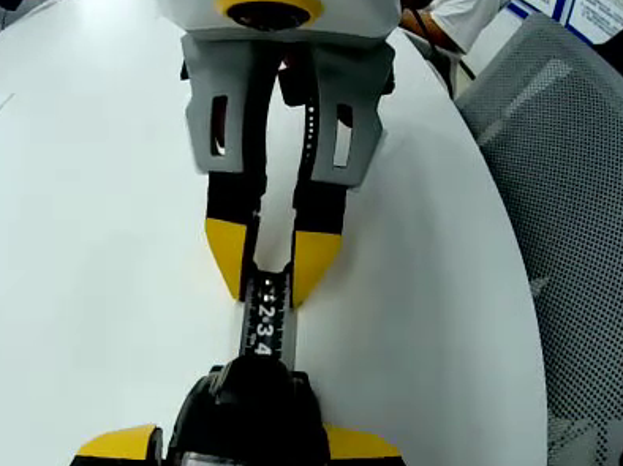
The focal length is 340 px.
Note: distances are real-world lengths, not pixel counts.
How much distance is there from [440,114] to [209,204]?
0.893 feet

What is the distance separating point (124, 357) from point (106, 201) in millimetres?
122

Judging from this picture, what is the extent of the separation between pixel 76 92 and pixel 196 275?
309 mm

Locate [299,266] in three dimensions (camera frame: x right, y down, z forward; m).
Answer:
(-0.006, 0.016, 0.160)

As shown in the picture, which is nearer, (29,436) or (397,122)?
(29,436)

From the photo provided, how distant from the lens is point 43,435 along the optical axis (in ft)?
0.389

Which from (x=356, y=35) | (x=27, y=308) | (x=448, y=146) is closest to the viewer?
(x=356, y=35)

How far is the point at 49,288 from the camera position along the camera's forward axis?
0.560 feet

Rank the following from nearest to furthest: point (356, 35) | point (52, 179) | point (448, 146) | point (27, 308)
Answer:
point (356, 35), point (27, 308), point (52, 179), point (448, 146)

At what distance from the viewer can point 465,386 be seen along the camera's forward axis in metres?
0.171

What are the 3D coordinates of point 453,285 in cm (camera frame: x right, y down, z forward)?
(9.5, 3.1, 20.7)

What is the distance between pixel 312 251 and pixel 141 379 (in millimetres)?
115

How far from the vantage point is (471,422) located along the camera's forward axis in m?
0.159

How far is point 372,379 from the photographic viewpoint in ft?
0.552

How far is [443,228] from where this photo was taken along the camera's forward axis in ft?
0.763

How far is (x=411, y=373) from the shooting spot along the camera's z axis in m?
0.173

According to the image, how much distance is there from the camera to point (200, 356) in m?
0.164

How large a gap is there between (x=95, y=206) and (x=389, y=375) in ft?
0.758

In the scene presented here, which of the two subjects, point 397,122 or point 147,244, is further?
point 397,122

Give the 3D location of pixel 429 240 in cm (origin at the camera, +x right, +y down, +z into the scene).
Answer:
(8.3, 0.4, 22.4)

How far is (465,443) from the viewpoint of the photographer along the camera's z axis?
5.97 inches

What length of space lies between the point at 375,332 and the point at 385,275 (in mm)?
38

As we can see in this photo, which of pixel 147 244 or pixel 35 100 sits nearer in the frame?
pixel 147 244
